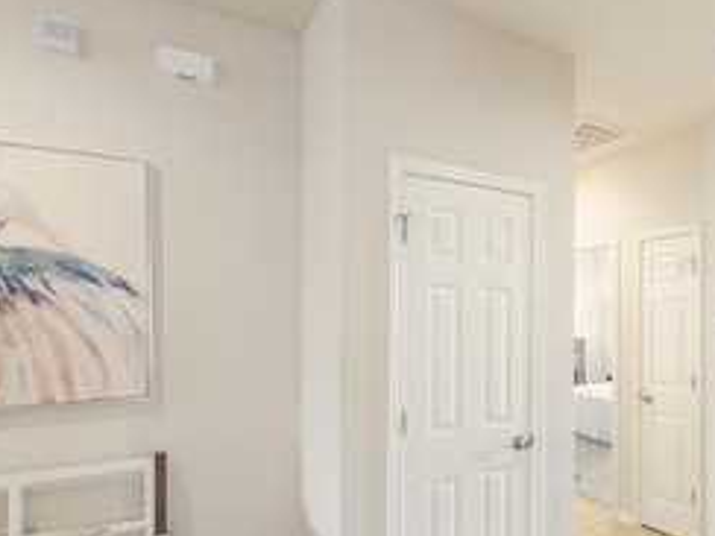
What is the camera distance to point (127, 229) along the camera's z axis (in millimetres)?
2584

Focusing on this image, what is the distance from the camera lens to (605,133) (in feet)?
11.5

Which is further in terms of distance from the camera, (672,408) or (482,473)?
(672,408)

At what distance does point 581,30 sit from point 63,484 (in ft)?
8.79

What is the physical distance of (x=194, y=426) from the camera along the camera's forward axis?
262 centimetres

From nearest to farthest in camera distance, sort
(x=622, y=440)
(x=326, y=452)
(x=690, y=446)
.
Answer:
(x=326, y=452) → (x=690, y=446) → (x=622, y=440)

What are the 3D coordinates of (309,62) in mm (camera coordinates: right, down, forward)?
(-107, -843, 2740)

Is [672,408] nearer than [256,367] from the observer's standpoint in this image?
No

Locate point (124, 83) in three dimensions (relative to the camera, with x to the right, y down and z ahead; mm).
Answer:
(-752, -662, 2670)

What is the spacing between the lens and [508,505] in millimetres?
2354

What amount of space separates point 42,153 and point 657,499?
364 cm

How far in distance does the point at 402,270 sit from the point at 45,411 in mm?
1347

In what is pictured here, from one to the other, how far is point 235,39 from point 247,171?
0.54 metres

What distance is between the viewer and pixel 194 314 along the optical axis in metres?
2.66

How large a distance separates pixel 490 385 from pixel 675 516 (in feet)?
6.60

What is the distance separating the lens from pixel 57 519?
2450 millimetres

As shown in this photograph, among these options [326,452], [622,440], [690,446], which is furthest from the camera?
[622,440]

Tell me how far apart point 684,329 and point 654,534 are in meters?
1.42

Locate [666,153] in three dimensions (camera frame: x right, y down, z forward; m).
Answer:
(2.07, -0.77, 3.46)

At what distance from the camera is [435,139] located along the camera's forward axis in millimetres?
2371

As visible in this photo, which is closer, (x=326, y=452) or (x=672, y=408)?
(x=326, y=452)

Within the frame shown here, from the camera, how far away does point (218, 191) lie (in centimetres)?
272

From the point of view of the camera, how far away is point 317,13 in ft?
8.68
